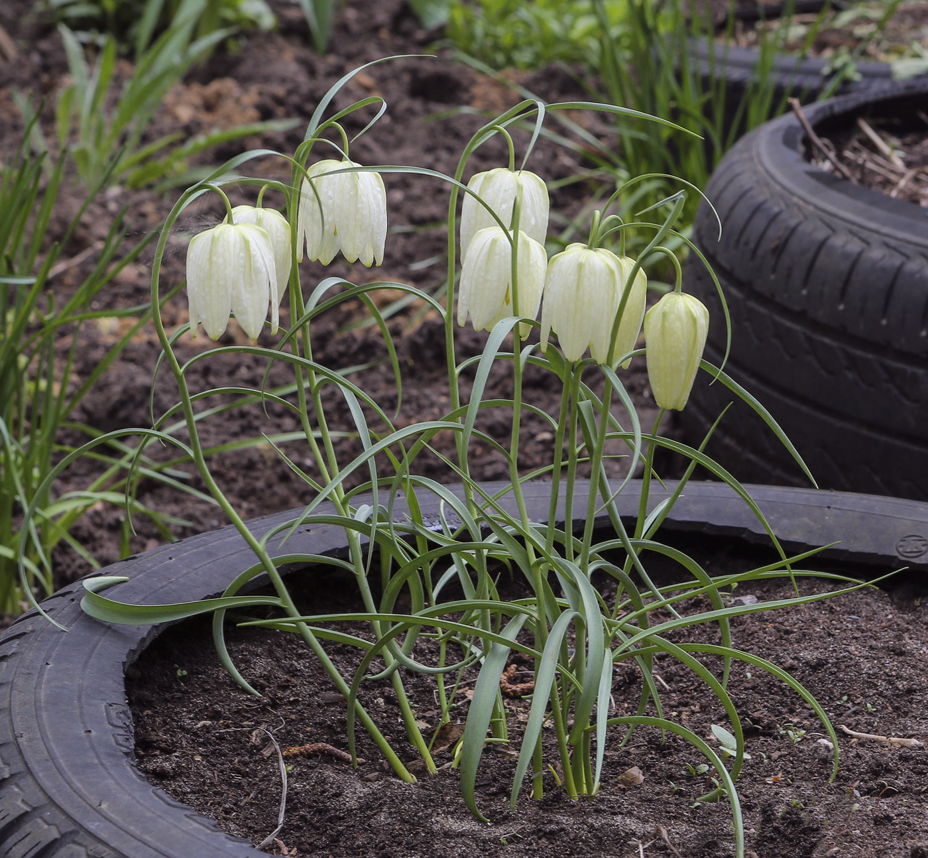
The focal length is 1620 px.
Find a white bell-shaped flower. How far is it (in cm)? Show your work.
Position in the image: (276, 245)
Edges: (261, 208), (276, 333)
Size in pixels = sqrt((276 - 261)^2 + (333 - 208)^2) = 126 px
Physical size ≈ 3.8 cm
Depth = focal length * physical size / size in pixels = 1620 * 3.8 / 126 = 48.9 cm
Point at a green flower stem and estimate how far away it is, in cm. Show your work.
Position in the image: (339, 500)
Edges: (288, 207), (431, 769)
Size in pixels = sqrt((431 - 288)^2 + (769 - 207)^2) = 580 px
Physical size ≈ 18.8 cm
Depth = focal length * physical size / size in pixels = 1620 * 18.8 / 580 = 52.5 cm
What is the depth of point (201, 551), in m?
0.593
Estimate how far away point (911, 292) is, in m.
0.745
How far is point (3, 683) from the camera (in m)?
0.513
